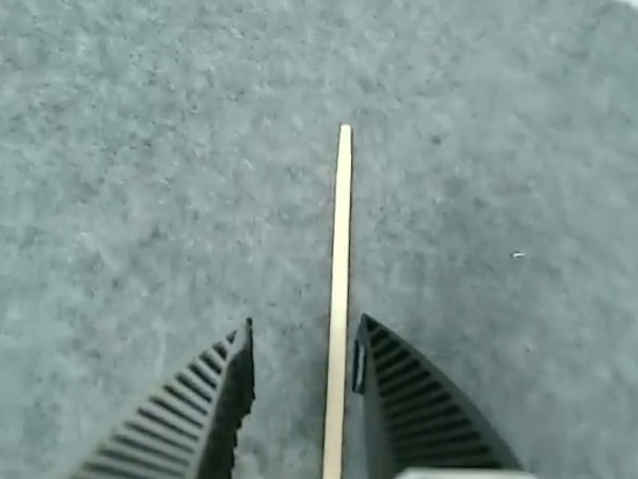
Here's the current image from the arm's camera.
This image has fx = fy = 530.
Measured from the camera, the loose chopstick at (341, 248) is 197mm away.
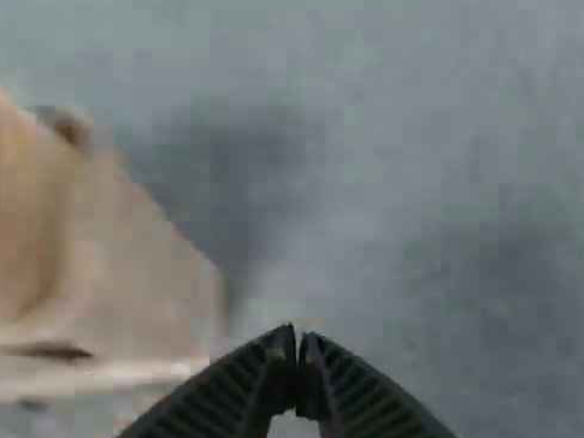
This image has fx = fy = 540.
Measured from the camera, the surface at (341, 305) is 293mm away.
